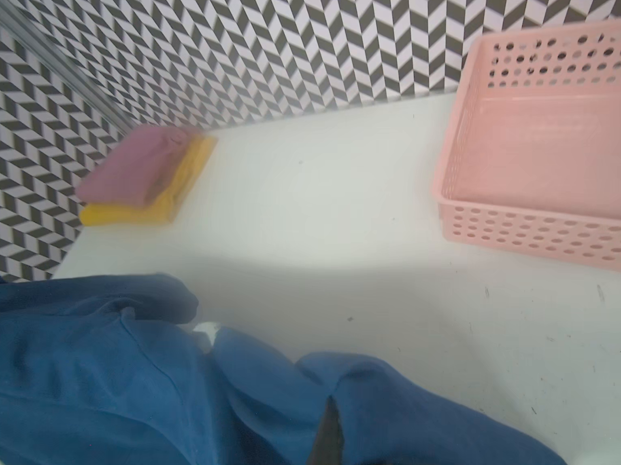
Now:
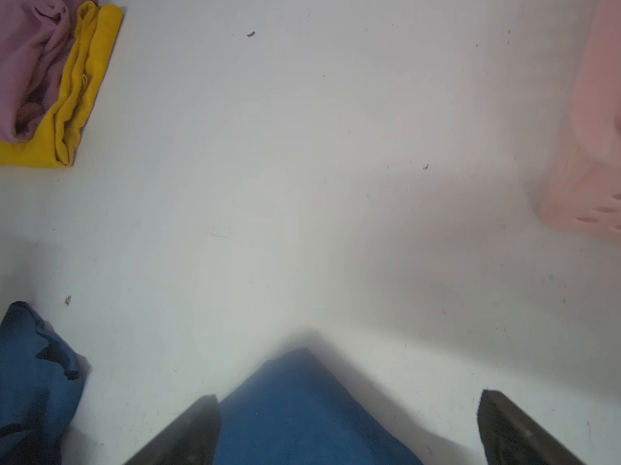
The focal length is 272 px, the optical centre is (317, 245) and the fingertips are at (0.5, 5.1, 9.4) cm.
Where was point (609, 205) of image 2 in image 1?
[456, 223]
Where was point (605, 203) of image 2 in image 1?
[454, 222]
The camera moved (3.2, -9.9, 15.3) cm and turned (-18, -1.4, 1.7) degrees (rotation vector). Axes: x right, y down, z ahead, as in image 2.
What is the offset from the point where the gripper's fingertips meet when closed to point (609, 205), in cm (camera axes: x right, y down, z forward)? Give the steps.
In image 1: (456, 223)
Lens distortion: small
Corrected for the turn = (456, 223) rotated by (18, 1.4, -1.7) degrees = (474, 126)
Disparity in x = 474 − 609 = -135 px
Pixels from centre = 474 − 317 = 157 px
Depth = (focal length × move right − pixels from centre × move ahead) ÷ disparity = (272 × 3.2 − 157 × 15.3) ÷ (-135) = (870.4 − 2402.1) ÷ (-135) = -1531.7 ÷ (-135) = 11.3 cm
Right of the camera = (x − centre x) × depth ÷ focal length = (609 − 317) × 11.3 ÷ 272 = 12.1 cm
Down from the camera = (y − centre y) × depth ÷ focal length = (205 − 245) × 11.3 ÷ 272 = -1.7 cm
Offset = (right, down, depth) − fingertips = (12.1, -1.7, 11.3) − (0.5, 5.1, 9.4) = (11.6, -6.8, 1.9) cm
Between the fingers? no
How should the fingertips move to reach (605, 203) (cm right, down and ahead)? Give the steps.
In image 1: (454, 222)
Lens distortion: small
Corrected for the turn = (454, 222) rotated by (18, 1.4, -1.7) degrees = (472, 125)
Disparity in x = 472 − 605 = -133 px
Pixels from centre = 472 − 317 = 155 px
Depth = (focal length × move right − pixels from centre × move ahead) ÷ disparity = (272 × 3.2 − 155 × 15.3) ÷ (-133) = (870.4 − 2371.5) ÷ (-133) = -1501.1 ÷ (-133) = 11.3 cm
Right of the camera = (x − centre x) × depth ÷ focal length = (605 − 317) × 11.3 ÷ 272 = 12.0 cm
Down from the camera = (y − centre y) × depth ÷ focal length = (203 − 245) × 11.3 ÷ 272 = -1.7 cm
Offset = (right, down, depth) − fingertips = (12.0, -1.7, 11.3) − (0.5, 5.1, 9.4) = (11.5, -6.8, 1.9) cm
Between the fingers? no
